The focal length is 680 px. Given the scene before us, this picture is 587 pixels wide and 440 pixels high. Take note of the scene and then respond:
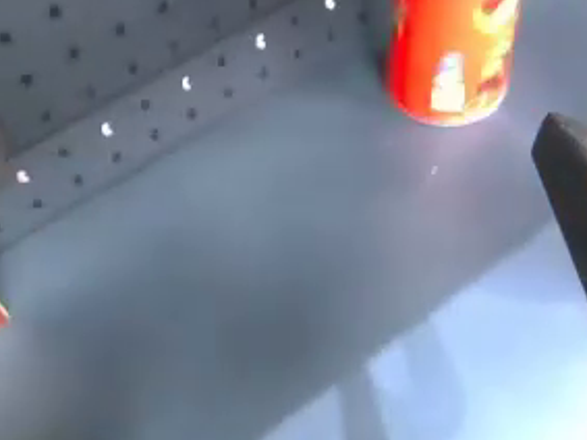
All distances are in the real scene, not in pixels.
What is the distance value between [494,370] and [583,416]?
0.117ft

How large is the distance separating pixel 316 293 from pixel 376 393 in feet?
0.175

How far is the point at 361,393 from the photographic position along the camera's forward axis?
0.976 ft

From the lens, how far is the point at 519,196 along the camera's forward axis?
1.153 ft

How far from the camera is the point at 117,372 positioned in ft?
1.010

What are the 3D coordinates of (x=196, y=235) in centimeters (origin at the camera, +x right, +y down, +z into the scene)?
(-5.0, 0.8, 34.9)

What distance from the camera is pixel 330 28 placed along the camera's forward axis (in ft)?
1.312

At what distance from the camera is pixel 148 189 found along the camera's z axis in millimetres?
369

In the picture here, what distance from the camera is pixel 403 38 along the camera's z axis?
1.154ft

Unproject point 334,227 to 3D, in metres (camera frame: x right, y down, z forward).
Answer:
(0.020, 0.003, 0.347)

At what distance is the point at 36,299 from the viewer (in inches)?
13.08

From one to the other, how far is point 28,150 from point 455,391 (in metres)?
0.224

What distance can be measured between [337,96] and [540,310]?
16.1cm

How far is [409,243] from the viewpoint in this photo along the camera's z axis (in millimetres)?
339

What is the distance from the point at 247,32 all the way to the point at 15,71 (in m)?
0.127

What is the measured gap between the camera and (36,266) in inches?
13.54

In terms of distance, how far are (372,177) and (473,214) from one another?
53 mm

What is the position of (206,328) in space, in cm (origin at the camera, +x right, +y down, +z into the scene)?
(-4.1, 5.0, 31.8)
